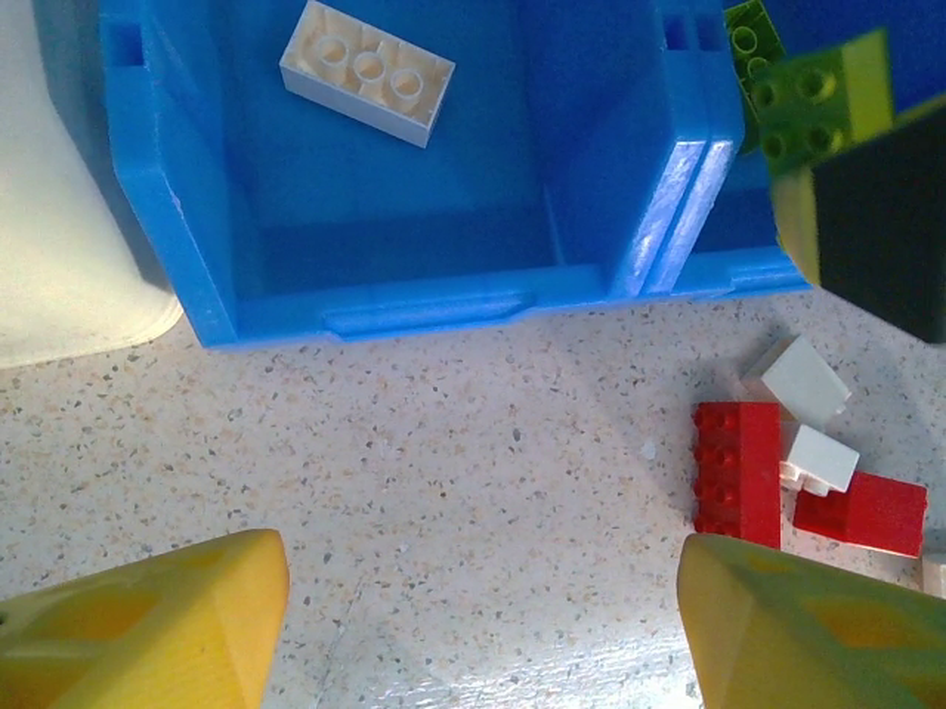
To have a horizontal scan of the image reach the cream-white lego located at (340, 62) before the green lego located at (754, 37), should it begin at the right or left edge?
left

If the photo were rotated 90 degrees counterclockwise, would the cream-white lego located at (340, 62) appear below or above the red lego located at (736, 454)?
below

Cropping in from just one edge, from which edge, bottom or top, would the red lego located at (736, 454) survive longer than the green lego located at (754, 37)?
top

